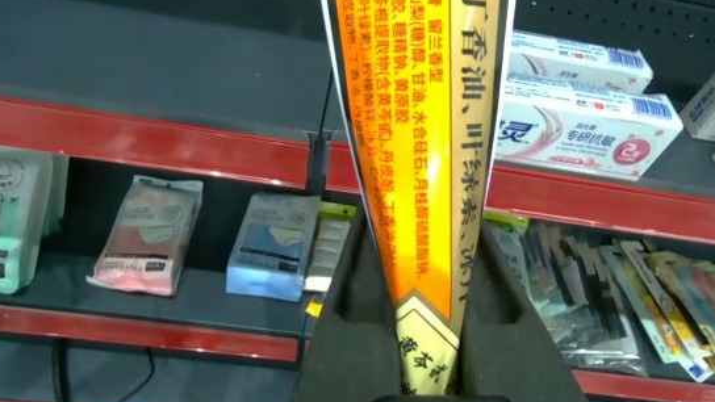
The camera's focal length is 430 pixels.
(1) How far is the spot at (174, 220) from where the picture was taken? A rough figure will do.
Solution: Somewhere near 739 mm.
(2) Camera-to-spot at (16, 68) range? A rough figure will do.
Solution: That's 361 mm.
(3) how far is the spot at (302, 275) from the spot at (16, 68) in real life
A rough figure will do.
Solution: roughly 446 mm
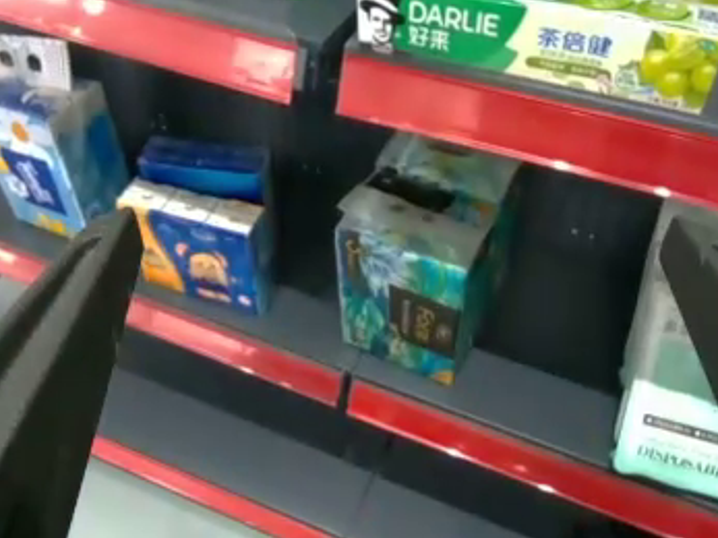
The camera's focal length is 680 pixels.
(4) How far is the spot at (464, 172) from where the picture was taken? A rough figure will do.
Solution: Somewhere near 685 mm.
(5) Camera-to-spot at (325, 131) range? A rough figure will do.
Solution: That's 889 mm.
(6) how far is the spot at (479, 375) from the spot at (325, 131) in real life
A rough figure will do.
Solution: roughly 369 mm
